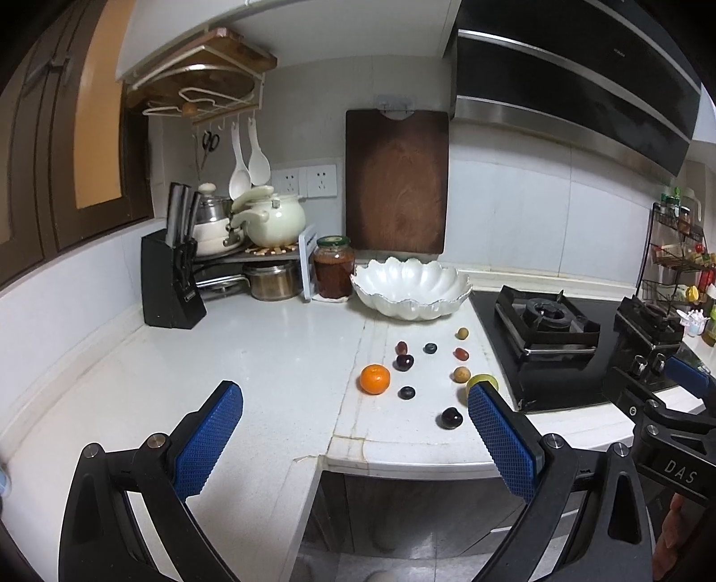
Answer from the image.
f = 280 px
**Question:** Loading items starting from the right side of the image, is the jar loaded before or after the knife block at <172, 285>?
**Answer:** before

**Question:** If you tore the picture into two strips with a vertical tear separating the orange at <374, 378> from the knife block at <172, 285>, which strip would the knife block at <172, 285> be on, the right or left strip?
**Answer:** left

**Question:** Photographed from the same distance, which would take up fewer pixels in the image, the dark cutting board at <397, 187> or the orange at <374, 378>?
**Answer:** the orange

**Question:** If a portrait-mode effect kept the foreground crisp and blurred the background, which of the jar or the orange at <374, 378> would end up blurrier?
**Answer:** the jar

